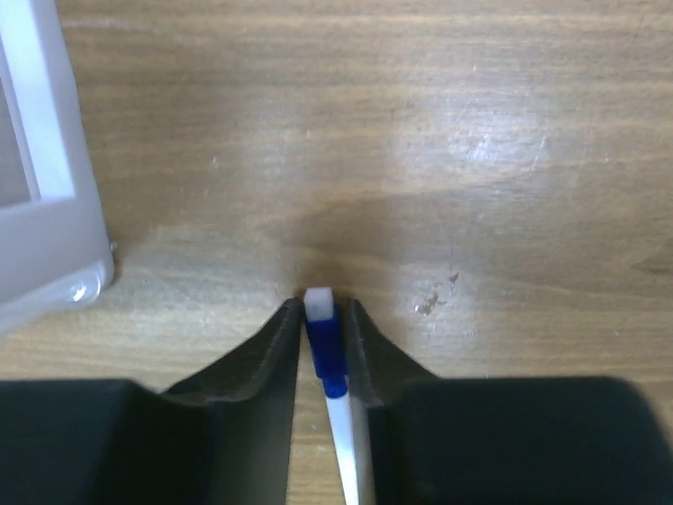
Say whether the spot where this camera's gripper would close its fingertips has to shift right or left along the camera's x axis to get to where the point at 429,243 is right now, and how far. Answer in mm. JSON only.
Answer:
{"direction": "right", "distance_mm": 38}

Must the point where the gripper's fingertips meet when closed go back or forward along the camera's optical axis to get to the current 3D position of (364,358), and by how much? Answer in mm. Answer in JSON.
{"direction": "back", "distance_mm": 58}

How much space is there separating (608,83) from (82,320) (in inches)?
8.01

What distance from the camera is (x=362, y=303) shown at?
153mm

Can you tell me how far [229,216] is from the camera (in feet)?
0.476

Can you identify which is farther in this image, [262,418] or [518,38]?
[518,38]

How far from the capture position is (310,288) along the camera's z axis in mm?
151

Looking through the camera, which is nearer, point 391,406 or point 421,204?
point 391,406

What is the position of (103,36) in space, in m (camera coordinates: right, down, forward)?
(-0.076, -0.070, 0.131)

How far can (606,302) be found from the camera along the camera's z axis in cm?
15.0

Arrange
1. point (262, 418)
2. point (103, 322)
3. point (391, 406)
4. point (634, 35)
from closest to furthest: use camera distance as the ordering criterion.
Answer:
1. point (391, 406)
2. point (262, 418)
3. point (634, 35)
4. point (103, 322)

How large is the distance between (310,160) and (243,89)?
0.103 ft

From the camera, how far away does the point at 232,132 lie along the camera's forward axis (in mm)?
138

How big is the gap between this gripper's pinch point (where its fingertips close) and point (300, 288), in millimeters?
11

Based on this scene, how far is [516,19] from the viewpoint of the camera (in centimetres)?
12.7

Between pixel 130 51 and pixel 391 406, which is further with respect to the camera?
pixel 130 51

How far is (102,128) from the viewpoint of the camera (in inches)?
5.45

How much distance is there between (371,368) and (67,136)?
12.5cm

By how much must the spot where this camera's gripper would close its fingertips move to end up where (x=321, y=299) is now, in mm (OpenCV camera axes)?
(0, -4, -4)

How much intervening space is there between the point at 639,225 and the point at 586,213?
2.0 centimetres

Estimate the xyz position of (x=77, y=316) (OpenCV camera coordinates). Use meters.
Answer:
(-0.101, 0.024, 0.157)

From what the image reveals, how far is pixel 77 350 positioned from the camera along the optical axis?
161 millimetres

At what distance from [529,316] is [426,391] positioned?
0.436 feet

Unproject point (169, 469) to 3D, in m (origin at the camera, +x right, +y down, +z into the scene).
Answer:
(-0.020, 0.025, 0.048)

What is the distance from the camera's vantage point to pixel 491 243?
145 mm

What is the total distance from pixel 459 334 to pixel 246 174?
0.097 meters

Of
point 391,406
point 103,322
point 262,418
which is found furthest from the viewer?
point 103,322
